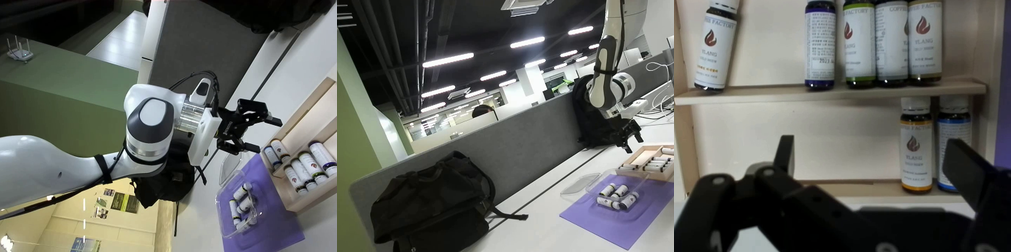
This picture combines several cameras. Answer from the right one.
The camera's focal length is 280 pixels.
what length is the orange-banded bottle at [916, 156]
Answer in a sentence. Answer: I'd say 77 millimeters.
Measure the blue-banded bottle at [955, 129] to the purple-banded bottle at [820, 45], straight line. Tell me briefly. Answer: Roughly 120 millimeters in a straight line.
